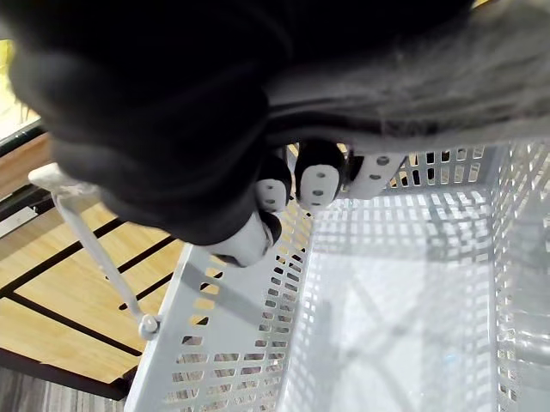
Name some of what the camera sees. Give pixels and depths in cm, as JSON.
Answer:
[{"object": "basket wall", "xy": [224, 343], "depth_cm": 22.2}]

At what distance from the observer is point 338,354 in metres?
0.29

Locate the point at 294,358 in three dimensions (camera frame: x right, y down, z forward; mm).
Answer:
(31, 169, 307)

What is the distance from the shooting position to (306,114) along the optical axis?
2.66 inches

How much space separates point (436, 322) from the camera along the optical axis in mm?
263

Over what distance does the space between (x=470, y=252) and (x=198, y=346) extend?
285mm

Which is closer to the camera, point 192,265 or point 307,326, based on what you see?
point 192,265

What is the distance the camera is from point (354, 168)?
90mm

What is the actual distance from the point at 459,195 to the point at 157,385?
0.35 metres

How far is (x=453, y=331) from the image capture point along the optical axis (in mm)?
252

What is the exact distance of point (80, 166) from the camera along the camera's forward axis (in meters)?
0.06

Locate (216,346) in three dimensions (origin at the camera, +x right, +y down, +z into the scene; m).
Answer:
(-0.042, 0.107, 0.214)

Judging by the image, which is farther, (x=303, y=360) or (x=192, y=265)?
(x=303, y=360)

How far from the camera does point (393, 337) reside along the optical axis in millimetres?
273

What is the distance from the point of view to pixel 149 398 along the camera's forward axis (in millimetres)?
157

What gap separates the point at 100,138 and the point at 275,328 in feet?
0.92

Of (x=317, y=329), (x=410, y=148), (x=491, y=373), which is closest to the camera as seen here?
(x=410, y=148)

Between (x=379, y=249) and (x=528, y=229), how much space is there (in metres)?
0.16
